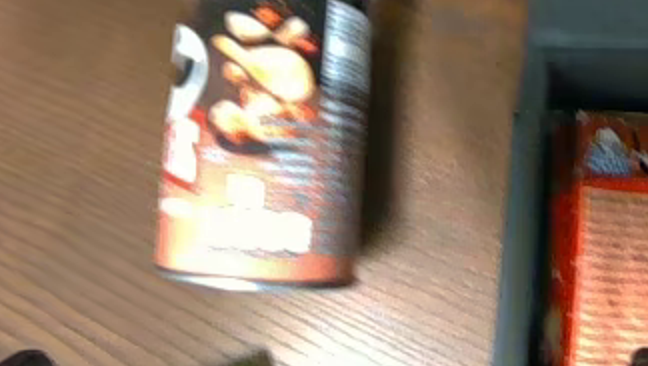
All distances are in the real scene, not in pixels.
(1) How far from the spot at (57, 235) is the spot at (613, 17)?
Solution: Around 0.232 m.
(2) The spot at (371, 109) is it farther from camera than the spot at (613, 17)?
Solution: Yes.
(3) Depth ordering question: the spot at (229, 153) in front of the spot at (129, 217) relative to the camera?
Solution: Yes.
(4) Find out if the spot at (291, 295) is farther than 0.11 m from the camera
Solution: Yes.
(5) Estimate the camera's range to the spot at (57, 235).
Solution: Around 0.281 m.
